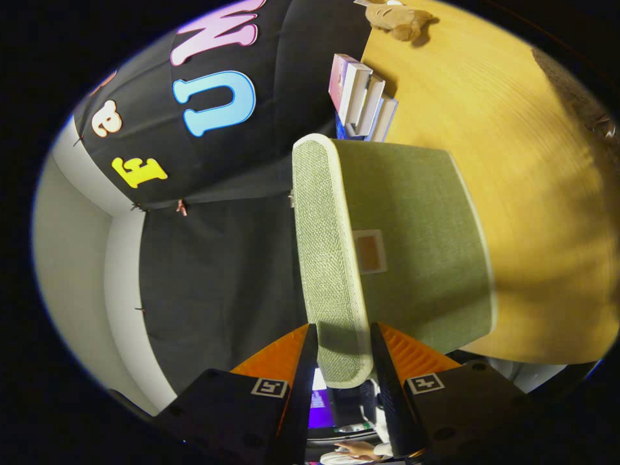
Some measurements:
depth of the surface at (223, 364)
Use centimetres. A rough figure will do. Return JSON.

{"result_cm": 85}

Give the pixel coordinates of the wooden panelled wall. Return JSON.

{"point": null}

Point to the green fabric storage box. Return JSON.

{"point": [422, 258]}

